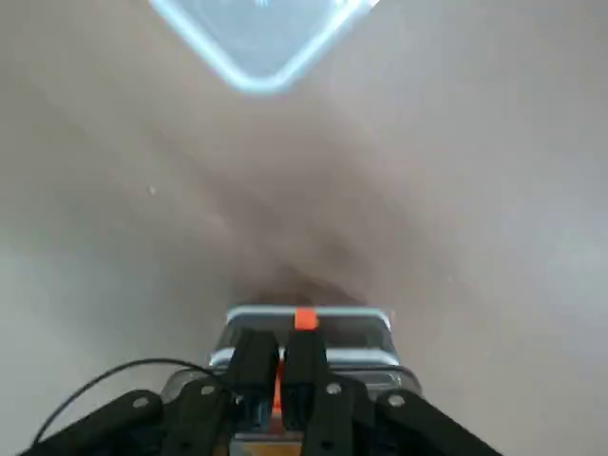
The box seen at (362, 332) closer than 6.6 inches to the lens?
Nope
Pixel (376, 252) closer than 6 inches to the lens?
Nope
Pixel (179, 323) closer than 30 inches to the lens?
Yep
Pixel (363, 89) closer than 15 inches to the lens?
Yep
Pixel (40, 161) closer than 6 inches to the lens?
Nope
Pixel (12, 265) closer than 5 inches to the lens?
Nope
